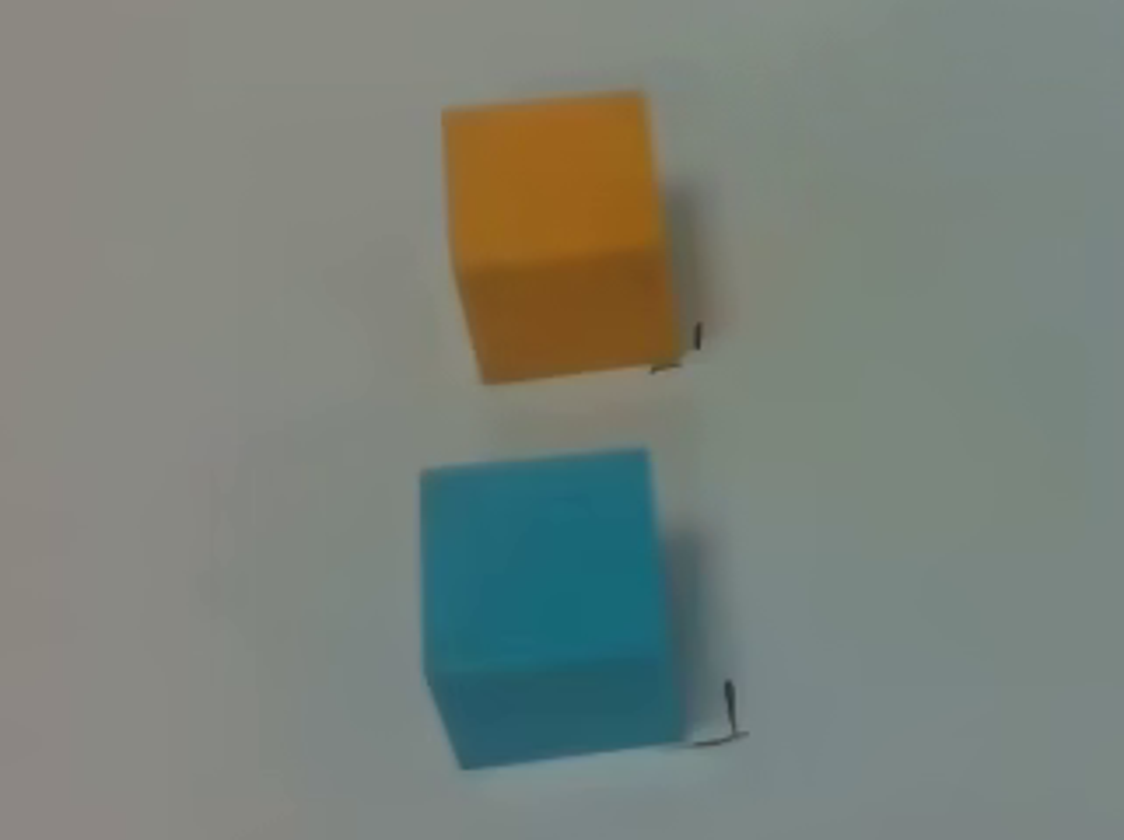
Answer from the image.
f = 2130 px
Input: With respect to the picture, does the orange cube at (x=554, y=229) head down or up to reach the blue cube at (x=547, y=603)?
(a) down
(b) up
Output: a
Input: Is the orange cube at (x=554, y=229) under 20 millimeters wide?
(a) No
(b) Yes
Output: a
